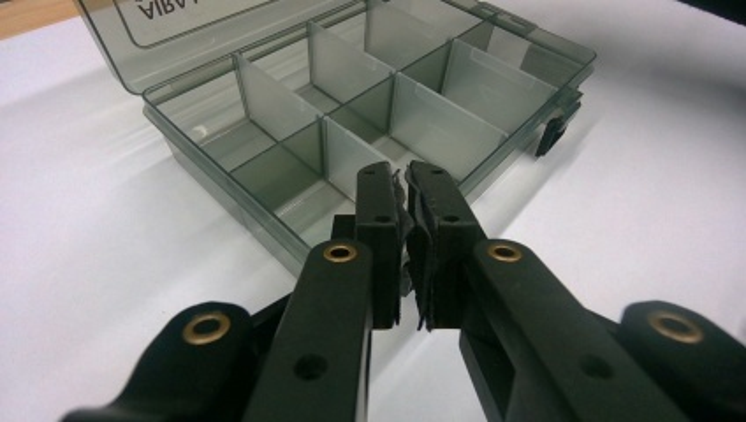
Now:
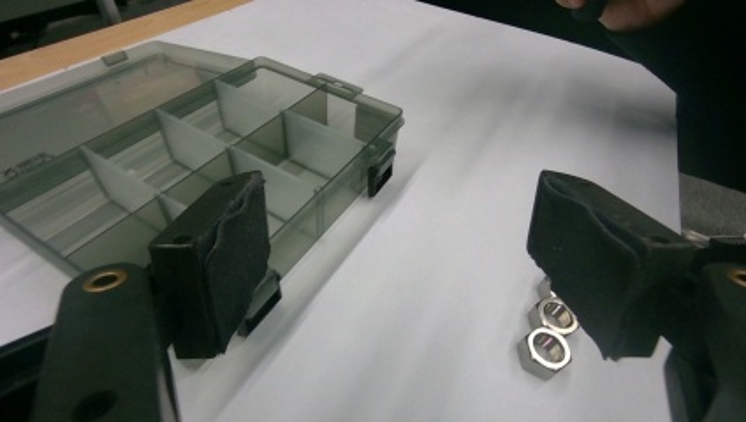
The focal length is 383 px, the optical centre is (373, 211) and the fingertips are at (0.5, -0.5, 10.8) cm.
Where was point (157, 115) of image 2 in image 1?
[311, 25]
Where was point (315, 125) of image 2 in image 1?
[493, 61]
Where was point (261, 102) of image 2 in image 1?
[420, 25]
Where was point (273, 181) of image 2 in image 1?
[446, 122]
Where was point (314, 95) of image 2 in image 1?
[483, 25]
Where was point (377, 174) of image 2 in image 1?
[559, 129]
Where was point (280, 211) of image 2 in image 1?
[446, 161]
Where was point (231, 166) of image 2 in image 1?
[390, 95]
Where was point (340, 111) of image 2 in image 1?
[504, 49]
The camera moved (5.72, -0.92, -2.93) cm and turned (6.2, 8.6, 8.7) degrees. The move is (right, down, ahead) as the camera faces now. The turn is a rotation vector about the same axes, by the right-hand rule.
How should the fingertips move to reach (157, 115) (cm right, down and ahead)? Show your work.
Match in image 1: (311, 25)
Lens distortion: small
With the camera's turn undone = (311, 25) rotated by (-6.2, -8.6, -8.7) degrees = (230, 83)
Parallax in x = 230 - 157 = 73 px
Pixels from centre = 230 - 373 = -143 px
Depth = (focal length * move right - pixels from centre * move ahead) / parallax = (383 * 5.72 - (-143) * (-2.93)) / 73 = (2190.76 - 418.99) / 73 = 1771.77 / 73 = 24.3 cm
Right of the camera ~ -13.9 cm
Down from the camera ~ -6.1 cm
From the fingertips = (right, down, depth) - fingertips = (-13.9, -6.1, 24.3) - (0.5, -0.5, 10.8) = (-14.4, -5.6, 13.5) cm
Between the fingers? no
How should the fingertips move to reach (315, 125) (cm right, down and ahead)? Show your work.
Match in image 1: (493, 61)
Lens distortion: small
With the camera's turn undone = (493, 61) rotated by (-6.2, -8.6, -8.7) degrees = (410, 100)
Parallax in x = 410 - 315 = 95 px
Pixels from centre = 410 - 373 = 37 px
Depth = (focal length * move right - pixels from centre * move ahead) / parallax = (383 * 5.72 - 37 * (-2.93)) / 95 = (2190.76 - (-108.41)) / 95 = 2299.17 / 95 = 24.2 cm
Right of the camera = (x - centre x) * depth / focal length = (315 - 373) * 24.2 / 383 = -3.7 cm
Down from the camera = (y - centre y) * depth / focal length = (125 - 211) * 24.2 / 383 = -5.4 cm
From the fingertips = (right, down, depth) - fingertips = (-3.7, -5.4, 24.2) - (0.5, -0.5, 10.8) = (-4.2, -4.9, 13.4) cm
Between the fingers? no
